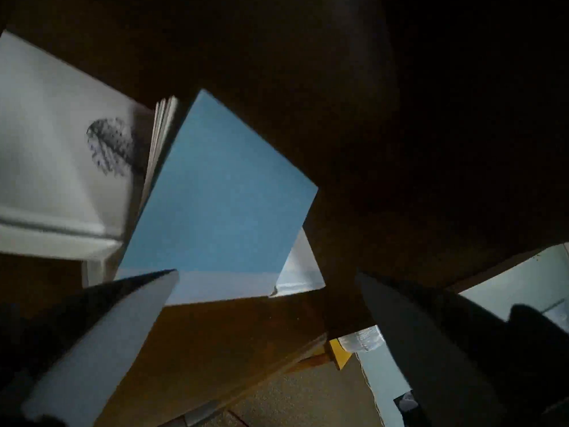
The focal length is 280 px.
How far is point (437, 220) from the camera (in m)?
0.526
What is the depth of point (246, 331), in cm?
33.3
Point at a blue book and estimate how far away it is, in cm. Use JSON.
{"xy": [227, 204], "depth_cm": 23.6}
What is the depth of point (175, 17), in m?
0.209
